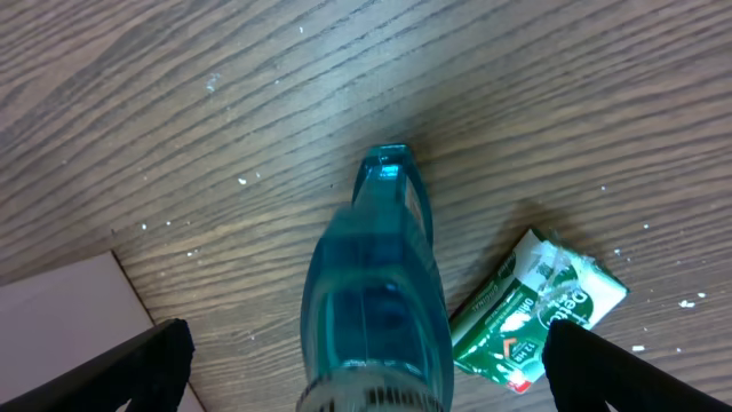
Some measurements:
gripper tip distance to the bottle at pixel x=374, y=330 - 0.02 m
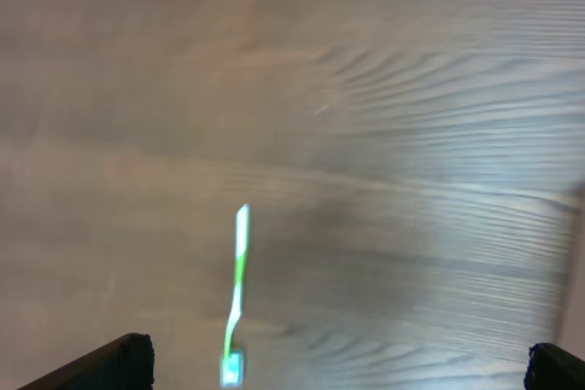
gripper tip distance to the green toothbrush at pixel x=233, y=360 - 0.36 m
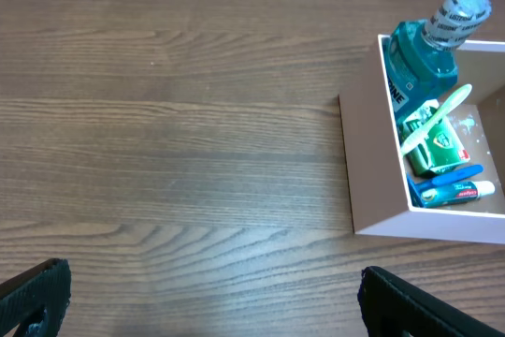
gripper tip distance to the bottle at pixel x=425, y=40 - 0.28 m
